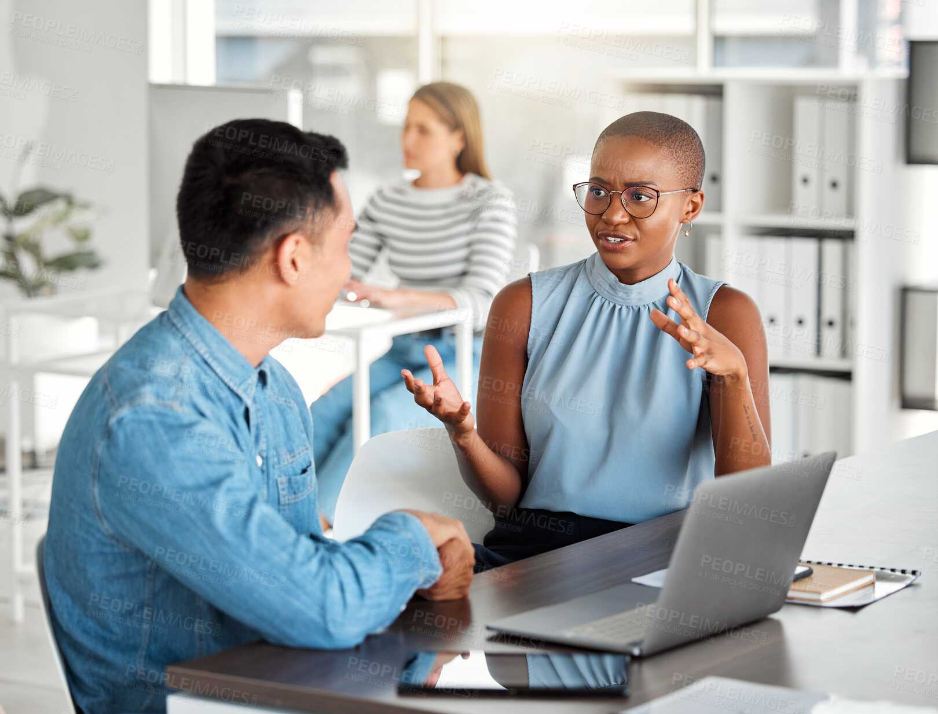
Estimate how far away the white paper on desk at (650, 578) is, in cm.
359.0
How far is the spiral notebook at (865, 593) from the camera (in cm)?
361.8
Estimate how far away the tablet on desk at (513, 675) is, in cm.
287.1
